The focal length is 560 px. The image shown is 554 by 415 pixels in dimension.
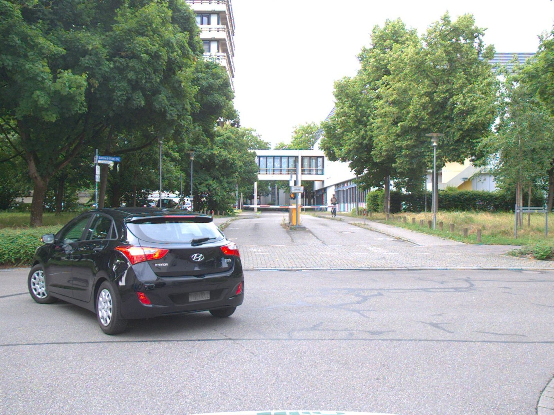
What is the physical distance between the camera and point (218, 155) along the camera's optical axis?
46863 mm

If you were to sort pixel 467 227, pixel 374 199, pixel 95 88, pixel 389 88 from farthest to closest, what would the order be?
1. pixel 374 199
2. pixel 389 88
3. pixel 467 227
4. pixel 95 88

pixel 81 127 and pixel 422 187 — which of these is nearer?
pixel 81 127

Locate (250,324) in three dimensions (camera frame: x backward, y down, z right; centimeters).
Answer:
(-679, 136, -32)

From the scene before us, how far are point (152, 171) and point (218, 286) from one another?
37.4m

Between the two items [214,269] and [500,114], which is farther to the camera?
[500,114]

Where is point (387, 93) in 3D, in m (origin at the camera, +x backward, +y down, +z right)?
(-34.44, -6.72, 6.80)

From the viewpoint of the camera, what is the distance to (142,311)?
606 cm

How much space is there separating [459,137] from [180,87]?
18.6 meters

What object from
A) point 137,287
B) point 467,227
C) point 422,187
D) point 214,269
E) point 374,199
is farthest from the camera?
point 374,199

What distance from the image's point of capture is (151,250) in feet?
20.9

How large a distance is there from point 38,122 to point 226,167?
97.3ft

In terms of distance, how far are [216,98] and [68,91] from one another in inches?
378

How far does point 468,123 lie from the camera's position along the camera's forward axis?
103ft

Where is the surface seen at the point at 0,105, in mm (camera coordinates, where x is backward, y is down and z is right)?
(-20256, -3538, -10069)

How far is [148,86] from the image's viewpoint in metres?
19.6

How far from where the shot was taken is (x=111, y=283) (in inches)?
270

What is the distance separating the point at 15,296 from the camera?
970 cm

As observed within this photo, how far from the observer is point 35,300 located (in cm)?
906

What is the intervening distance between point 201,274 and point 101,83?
47.6ft

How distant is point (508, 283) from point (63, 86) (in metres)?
13.4

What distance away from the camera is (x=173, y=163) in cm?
4651

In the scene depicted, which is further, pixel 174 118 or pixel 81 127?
pixel 81 127
